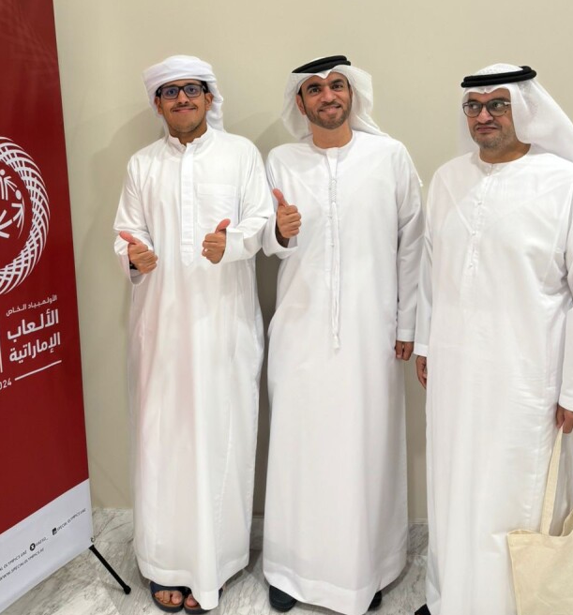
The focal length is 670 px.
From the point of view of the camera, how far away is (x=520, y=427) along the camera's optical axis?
196cm

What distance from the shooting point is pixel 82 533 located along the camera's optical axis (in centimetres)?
256

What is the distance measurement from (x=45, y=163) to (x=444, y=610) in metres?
1.97

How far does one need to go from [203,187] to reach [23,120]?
2.08 feet

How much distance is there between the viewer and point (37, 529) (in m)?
2.36

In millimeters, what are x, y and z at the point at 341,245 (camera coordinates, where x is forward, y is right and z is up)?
(2302, 190, 216)

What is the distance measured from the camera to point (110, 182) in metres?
2.82

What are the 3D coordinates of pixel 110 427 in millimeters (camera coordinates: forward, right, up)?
(3043, -806, -545)

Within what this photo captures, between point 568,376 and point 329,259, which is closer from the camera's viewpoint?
point 568,376

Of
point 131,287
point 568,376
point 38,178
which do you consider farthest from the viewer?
point 131,287

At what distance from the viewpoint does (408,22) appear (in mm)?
2573

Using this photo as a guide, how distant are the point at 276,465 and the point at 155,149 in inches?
49.0

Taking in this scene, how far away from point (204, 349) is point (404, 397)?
2.68 feet

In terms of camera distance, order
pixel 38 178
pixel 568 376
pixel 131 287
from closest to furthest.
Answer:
pixel 568 376
pixel 38 178
pixel 131 287

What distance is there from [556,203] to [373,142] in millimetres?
714

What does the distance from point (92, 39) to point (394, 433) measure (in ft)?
6.50

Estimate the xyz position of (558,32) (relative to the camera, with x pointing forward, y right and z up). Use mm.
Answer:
(2514, 1024, 1037)

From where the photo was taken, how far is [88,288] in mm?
2911

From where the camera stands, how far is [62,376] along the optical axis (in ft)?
7.91

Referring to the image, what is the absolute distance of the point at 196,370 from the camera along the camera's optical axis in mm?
2318

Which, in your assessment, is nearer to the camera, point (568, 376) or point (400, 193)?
point (568, 376)

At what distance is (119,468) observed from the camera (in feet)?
10.1
